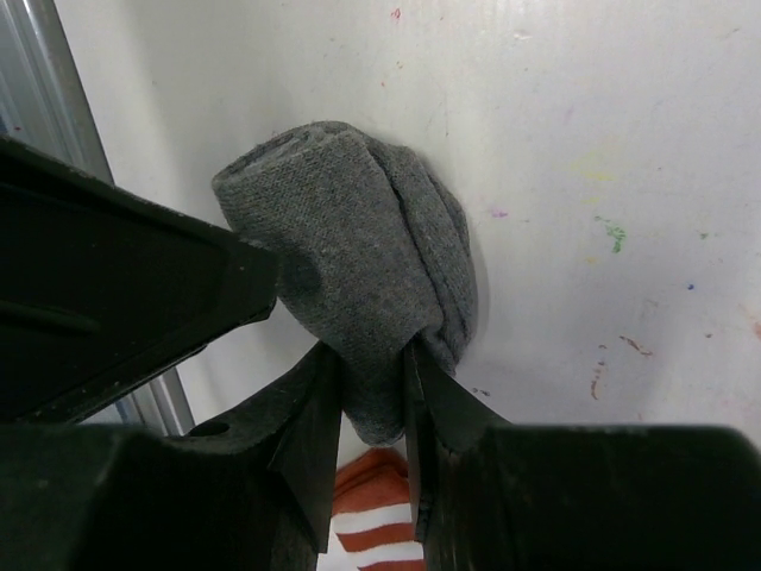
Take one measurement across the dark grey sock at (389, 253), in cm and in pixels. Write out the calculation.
True size ≈ 5.4 cm
Edge pixels: (294, 313), (461, 210)
Apparent size = sqrt((461 - 294)^2 + (313 - 210)^2) = 196 px
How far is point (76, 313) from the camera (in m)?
0.071
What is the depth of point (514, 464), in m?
0.033
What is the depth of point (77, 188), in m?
0.071
